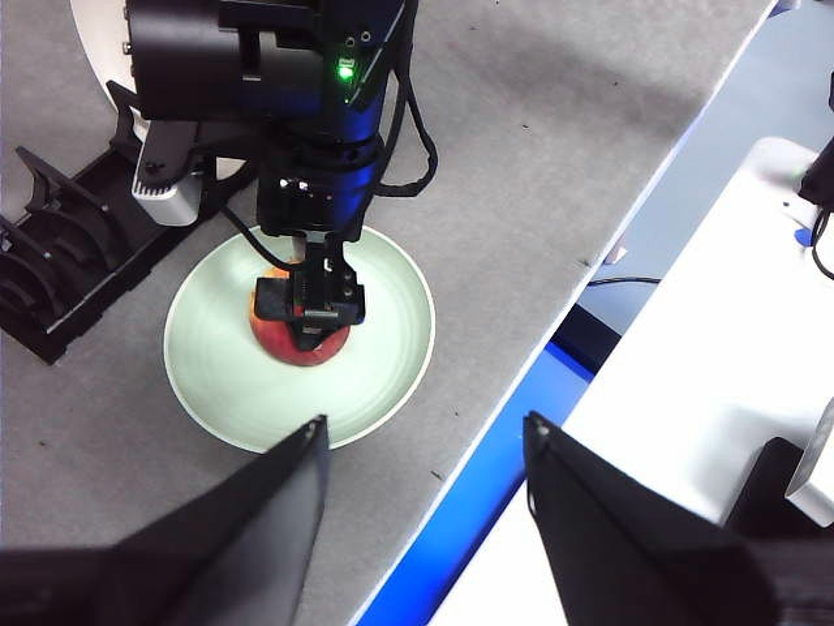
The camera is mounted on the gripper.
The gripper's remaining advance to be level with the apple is 0.26 m.
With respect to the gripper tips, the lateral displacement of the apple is 0.10 m left.
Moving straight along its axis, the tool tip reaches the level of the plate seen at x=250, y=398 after 0.28 m.
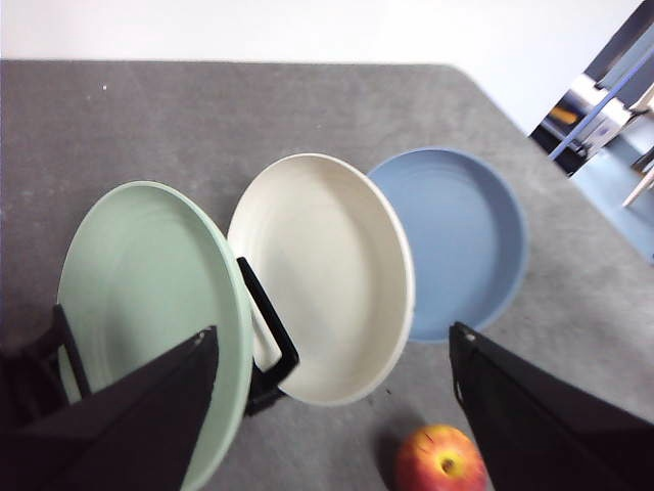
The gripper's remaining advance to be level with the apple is 0.19 m.
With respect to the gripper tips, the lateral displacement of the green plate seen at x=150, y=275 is 0.13 m left.
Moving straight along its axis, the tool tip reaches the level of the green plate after 0.19 m.
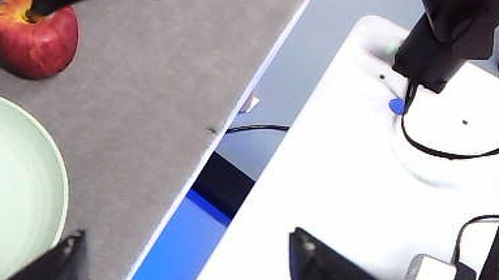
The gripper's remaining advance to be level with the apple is 0.38 m.
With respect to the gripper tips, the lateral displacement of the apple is 0.13 m left.
